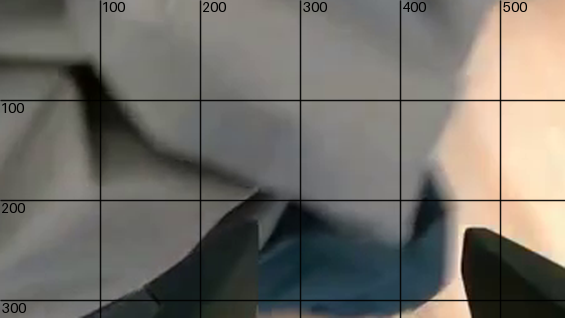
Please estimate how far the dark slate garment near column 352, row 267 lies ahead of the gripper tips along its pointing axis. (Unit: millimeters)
Approx. 85 millimetres.
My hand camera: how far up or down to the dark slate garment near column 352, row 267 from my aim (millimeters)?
Down: 59 millimetres.
